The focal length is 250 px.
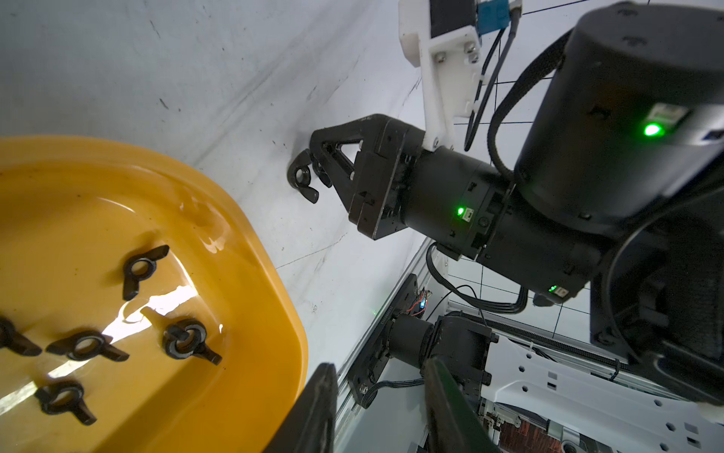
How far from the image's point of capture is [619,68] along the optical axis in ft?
0.260

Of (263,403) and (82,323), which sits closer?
(82,323)

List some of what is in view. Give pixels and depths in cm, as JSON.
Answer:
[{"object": "two-eared wing nut", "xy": [304, 178], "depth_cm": 20.9}]

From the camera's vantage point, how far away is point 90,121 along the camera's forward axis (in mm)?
108

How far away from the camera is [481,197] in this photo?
0.140 metres

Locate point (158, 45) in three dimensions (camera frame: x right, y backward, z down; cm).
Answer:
(-10.3, -12.3, -8.2)

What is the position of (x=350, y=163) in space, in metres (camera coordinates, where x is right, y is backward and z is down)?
(-0.014, -0.193, -0.044)

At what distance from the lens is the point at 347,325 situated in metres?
0.317

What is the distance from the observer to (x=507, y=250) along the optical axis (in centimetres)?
13.7

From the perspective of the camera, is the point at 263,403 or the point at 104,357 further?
the point at 263,403

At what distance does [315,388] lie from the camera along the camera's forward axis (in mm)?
77

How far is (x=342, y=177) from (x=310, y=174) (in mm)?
42

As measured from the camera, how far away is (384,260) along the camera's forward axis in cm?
38.0

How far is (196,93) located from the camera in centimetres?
14.0

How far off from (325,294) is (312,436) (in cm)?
21.0

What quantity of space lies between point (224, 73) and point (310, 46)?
0.079 metres

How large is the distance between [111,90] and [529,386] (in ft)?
1.332

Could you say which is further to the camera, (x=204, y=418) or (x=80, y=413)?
(x=204, y=418)
